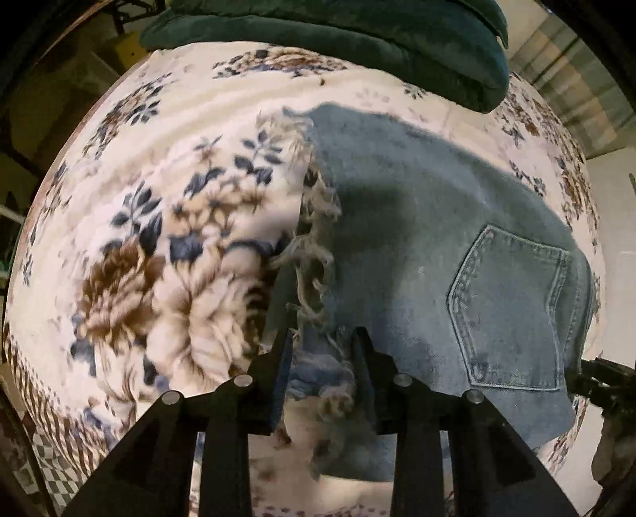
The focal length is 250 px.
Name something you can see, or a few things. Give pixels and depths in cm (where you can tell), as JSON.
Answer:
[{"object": "dark green cushion", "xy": [357, 35]}, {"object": "frayed hem", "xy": [313, 247]}, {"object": "floral blanket", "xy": [167, 222], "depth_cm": 23.7}]

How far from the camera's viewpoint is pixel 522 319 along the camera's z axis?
0.417 ft

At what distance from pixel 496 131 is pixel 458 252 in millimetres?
507

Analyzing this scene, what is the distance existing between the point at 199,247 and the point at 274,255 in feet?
0.272

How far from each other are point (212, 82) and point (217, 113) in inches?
3.54

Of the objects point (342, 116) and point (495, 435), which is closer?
point (495, 435)

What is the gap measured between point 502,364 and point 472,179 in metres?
0.128

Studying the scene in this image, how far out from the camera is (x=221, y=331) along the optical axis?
0.752ft

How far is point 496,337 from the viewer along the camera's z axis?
0.125 meters

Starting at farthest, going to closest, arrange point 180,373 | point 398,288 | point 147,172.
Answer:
point 147,172 > point 180,373 > point 398,288

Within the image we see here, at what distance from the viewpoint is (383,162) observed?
128 millimetres

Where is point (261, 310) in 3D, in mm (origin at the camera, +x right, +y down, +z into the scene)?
(-59, 41, 246)

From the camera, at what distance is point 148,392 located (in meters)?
0.200

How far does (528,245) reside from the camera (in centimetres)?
14.1

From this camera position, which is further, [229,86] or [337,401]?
[229,86]

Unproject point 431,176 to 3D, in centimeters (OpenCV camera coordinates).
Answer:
(7.0, -5.8, 13.3)

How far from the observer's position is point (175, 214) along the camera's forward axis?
0.240 m

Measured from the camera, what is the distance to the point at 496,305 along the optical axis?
0.431ft
